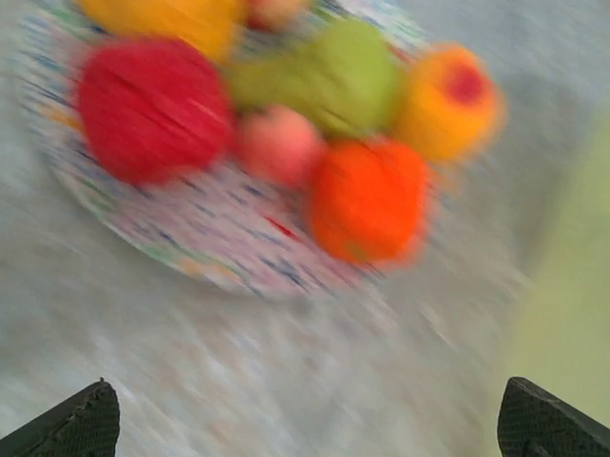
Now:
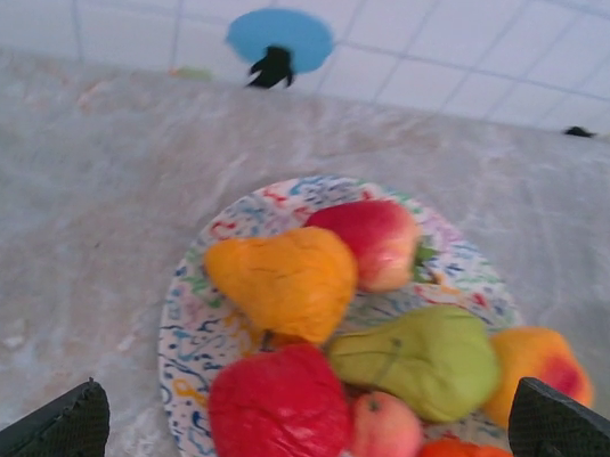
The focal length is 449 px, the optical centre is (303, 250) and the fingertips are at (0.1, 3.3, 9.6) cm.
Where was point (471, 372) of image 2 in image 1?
[368, 68]
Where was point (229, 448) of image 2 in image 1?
[99, 134]
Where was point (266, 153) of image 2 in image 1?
out of view
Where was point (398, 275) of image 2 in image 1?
out of view
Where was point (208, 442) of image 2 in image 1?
[90, 164]
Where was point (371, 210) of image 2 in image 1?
out of view
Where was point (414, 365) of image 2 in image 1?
[309, 71]
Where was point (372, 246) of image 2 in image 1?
out of view
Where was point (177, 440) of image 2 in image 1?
[55, 165]
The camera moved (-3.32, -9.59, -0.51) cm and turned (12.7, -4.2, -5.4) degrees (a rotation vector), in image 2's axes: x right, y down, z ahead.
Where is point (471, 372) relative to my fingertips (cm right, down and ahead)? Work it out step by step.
In image 1: (368, 68)
Lens distortion: small
With the camera's turn undone = (368, 68) rotated by (-12.7, 4.2, 5.4) degrees = (409, 182)
Disparity in y = 182 - 372 = -190 px
Pixels from centre = 182 - 250 = -68 px
Depth = (focal length * move down - pixels from centre * move ahead) / disparity = (449 * (-9.59) - (-68) * (-0.51)) / (-190) = (-4305.91 - 34.68) / (-190) = -4340.59 / (-190) = 22.8 cm
Right of the camera = (x - centre x) * depth / focal length = (471 - 303) * 22.8 / 449 = 8.5 cm
Down from the camera = (y - centre y) * depth / focal length = (372 - 250) * 22.8 / 449 = 6.2 cm
Offset = (right, down, depth) - fingertips = (8.5, 6.2, 22.8) - (0.1, 3.3, 9.6) = (8.4, 2.9, 13.2) cm
Would the fingertips close on that exact spot? no
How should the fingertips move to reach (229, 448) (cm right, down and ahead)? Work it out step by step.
In image 1: (99, 134)
Lens distortion: small
With the camera's turn undone = (99, 134) rotated by (-12.7, 4.2, 5.4) degrees = (150, 222)
Disparity in y = 222 - 448 = -226 px
Pixels from centre = 222 - 250 = -28 px
Depth = (focal length * move down - pixels from centre * move ahead) / disparity = (449 * (-9.59) - (-28) * (-0.51)) / (-226) = (-4305.91 - 14.28) / (-226) = -4320.19 / (-226) = 19.1 cm
Right of the camera = (x - centre x) * depth / focal length = (229 - 303) * 19.1 / 449 = -3.1 cm
Down from the camera = (y - centre y) * depth / focal length = (448 - 250) * 19.1 / 449 = 8.4 cm
Offset = (right, down, depth) - fingertips = (-3.1, 8.4, 19.1) - (0.1, 3.3, 9.6) = (-3.2, 5.1, 9.5) cm
Would the fingertips close on that exact spot? no
